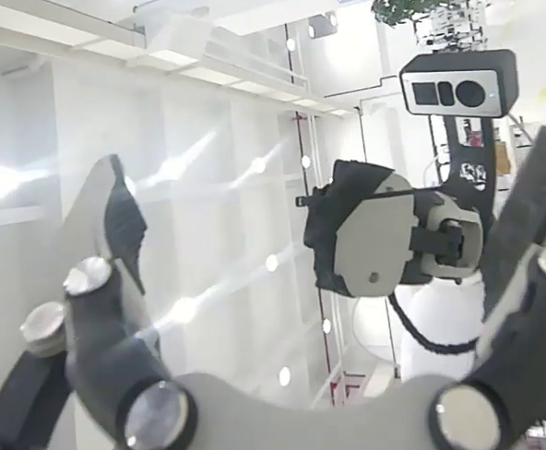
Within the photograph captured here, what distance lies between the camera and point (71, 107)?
16.486ft

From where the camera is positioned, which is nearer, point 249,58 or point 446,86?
point 446,86

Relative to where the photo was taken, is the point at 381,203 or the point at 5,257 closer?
the point at 381,203

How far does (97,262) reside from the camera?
9.5 cm

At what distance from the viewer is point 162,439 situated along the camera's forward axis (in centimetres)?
6.6

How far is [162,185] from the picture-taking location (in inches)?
226.34

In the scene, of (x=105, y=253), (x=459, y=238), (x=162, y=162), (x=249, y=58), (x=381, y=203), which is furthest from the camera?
(x=249, y=58)

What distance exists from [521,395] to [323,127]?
26.465 ft

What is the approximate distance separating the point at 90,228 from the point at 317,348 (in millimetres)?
8293

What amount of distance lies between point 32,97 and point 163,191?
1.855 metres

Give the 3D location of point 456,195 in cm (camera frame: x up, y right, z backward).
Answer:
(2.1, 12.7, -27.4)

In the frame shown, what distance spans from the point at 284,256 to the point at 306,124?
2640 millimetres

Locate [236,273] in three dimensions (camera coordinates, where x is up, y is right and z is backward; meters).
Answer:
(-0.625, -0.496, -6.593)

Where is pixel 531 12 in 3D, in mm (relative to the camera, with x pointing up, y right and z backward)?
(2170, 2682, -3583)

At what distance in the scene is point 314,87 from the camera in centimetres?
751.1

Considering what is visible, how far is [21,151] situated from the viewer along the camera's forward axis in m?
4.751

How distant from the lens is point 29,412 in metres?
0.082

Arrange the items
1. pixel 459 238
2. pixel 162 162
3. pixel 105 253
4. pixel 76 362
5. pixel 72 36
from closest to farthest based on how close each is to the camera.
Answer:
pixel 76 362
pixel 105 253
pixel 459 238
pixel 72 36
pixel 162 162

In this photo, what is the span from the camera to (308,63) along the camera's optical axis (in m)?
7.412

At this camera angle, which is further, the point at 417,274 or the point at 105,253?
the point at 417,274

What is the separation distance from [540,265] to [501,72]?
7.06 inches

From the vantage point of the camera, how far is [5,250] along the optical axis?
4.667 meters

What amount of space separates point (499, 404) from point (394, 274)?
13.2cm
